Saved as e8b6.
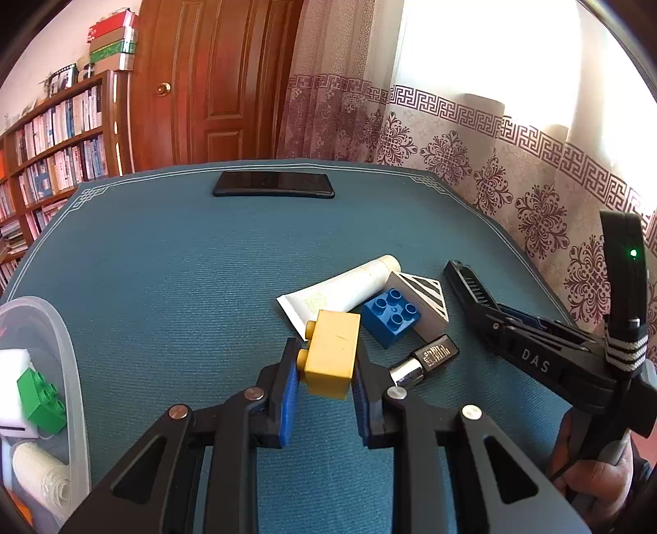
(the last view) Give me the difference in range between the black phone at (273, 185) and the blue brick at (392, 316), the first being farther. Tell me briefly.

0.159m more distance.

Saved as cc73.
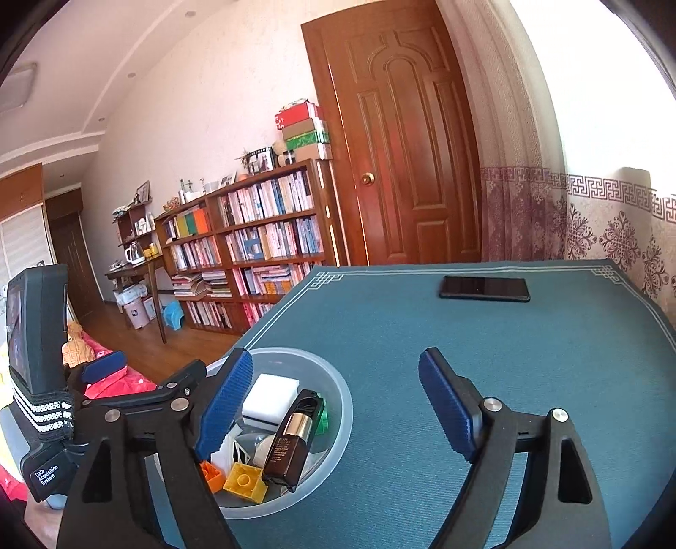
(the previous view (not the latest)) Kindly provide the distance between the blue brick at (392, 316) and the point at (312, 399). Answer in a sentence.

I'd say 0.074m.

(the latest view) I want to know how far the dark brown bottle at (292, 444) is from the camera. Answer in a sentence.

It's about 0.153m away.

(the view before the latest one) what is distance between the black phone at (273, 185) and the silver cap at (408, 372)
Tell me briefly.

Looks like 0.285m.

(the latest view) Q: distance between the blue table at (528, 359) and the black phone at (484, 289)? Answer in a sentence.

I get 0.175m.

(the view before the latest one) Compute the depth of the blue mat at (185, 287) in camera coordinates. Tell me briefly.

0.182m.

